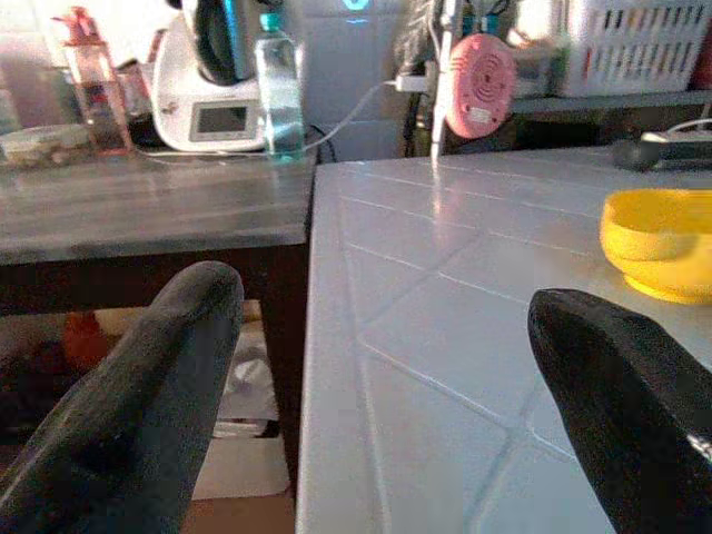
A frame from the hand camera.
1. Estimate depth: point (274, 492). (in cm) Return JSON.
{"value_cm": 98.7}
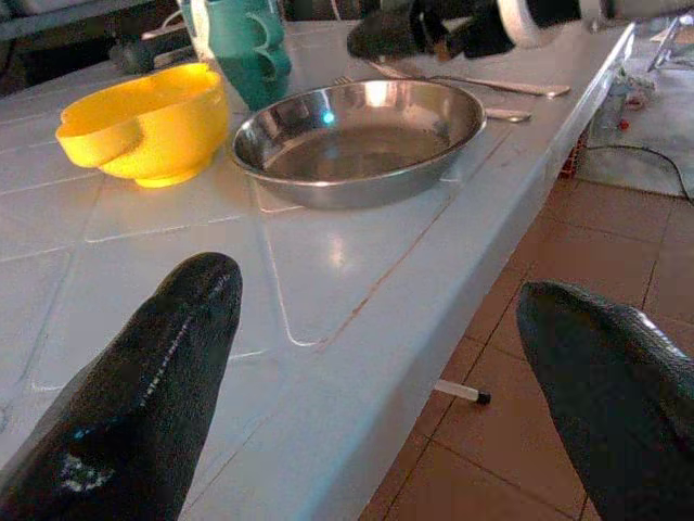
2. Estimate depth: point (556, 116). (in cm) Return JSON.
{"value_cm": 31.2}
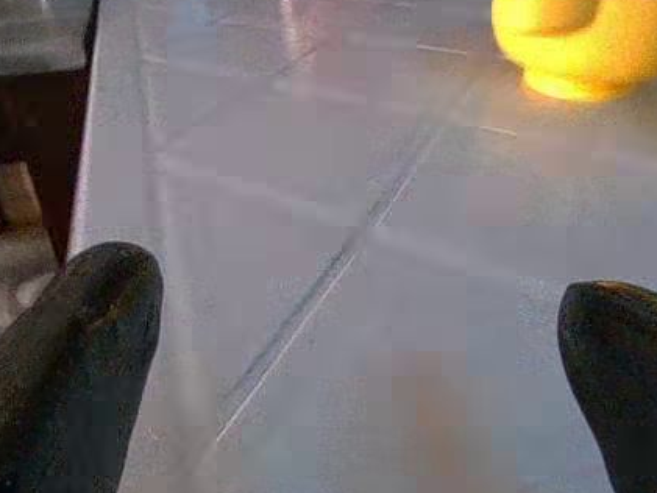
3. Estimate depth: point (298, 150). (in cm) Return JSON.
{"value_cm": 28.1}
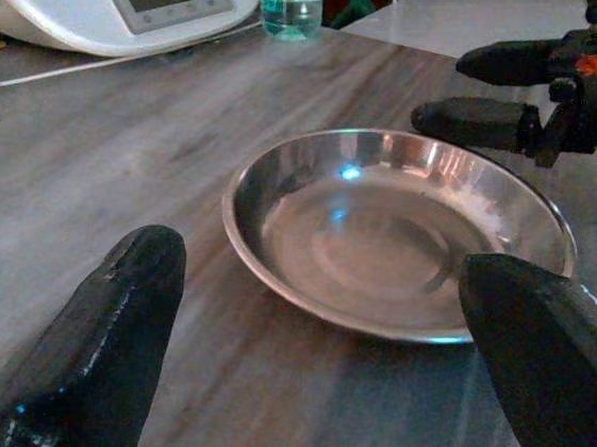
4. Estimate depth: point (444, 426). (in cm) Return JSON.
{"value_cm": 15.2}
